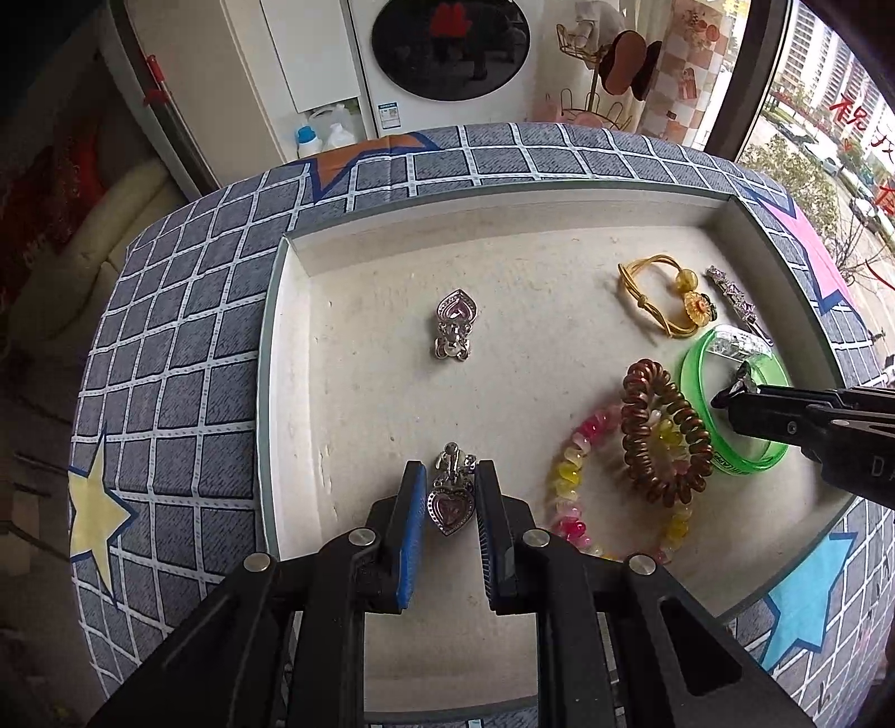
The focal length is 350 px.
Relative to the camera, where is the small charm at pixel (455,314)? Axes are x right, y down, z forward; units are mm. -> [2, -30, 151]
